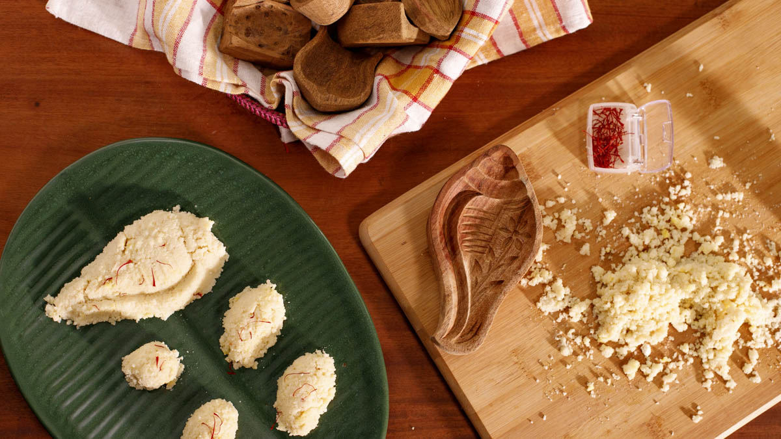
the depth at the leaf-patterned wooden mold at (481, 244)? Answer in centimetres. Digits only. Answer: 40.3
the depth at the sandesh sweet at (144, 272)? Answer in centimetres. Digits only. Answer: 38.1
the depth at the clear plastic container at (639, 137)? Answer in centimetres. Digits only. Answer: 41.2
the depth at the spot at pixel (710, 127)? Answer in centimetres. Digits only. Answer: 41.7
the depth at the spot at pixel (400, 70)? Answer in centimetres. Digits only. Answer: 39.0
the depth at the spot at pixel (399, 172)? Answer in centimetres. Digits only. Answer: 41.8
